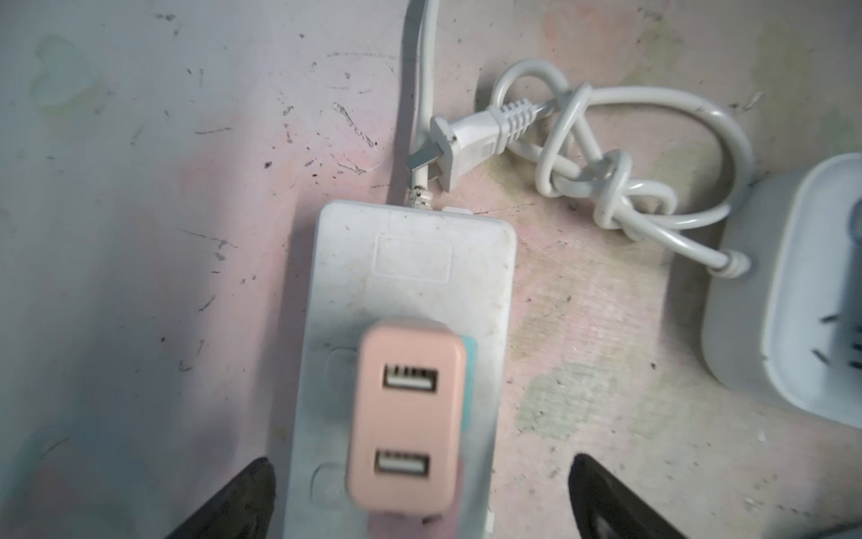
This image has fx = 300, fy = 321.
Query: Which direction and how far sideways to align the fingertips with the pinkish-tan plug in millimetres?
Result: left: 4
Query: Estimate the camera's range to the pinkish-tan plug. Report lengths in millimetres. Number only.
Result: 70
